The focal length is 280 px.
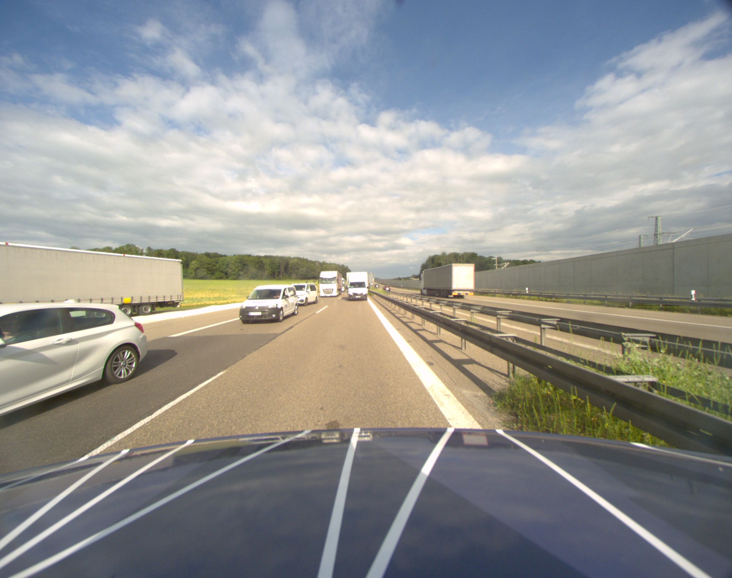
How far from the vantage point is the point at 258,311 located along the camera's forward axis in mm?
11750

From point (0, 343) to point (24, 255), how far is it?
50.3 ft

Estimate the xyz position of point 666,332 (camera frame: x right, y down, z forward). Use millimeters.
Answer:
(10316, 1497, 9894)

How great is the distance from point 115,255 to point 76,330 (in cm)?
1649

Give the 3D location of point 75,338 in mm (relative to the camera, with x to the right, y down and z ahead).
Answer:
(-4479, 764, 4115)

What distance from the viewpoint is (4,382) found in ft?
9.94

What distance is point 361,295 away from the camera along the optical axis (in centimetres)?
2852

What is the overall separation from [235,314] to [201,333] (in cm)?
830

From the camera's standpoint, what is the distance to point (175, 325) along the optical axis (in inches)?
534

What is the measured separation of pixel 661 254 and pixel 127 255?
3985 cm

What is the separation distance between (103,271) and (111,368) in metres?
16.3

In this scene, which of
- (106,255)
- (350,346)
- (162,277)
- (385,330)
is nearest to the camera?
(350,346)

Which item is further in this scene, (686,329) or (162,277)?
(162,277)

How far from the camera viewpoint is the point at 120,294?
16.8 meters

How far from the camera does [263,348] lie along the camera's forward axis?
7.67m

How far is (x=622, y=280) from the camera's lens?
27015mm

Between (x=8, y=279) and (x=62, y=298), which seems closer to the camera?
(x=8, y=279)

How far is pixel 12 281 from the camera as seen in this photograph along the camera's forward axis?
40.4ft

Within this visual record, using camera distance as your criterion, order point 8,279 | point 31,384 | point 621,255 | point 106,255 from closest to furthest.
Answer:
point 31,384 → point 8,279 → point 106,255 → point 621,255

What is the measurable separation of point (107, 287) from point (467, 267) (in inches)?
1165

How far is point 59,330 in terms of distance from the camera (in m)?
4.30

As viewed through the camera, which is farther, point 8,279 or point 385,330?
point 8,279

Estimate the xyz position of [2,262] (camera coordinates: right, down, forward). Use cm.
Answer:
(-1651, -119, 1204)
